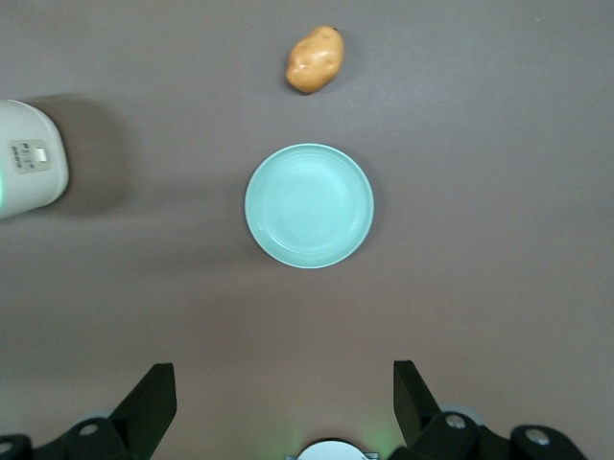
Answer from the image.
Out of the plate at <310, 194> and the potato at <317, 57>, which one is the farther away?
the plate
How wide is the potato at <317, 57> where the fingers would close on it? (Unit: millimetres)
89 mm
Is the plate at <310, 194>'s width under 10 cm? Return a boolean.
false
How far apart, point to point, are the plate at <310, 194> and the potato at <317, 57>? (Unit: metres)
0.20 m
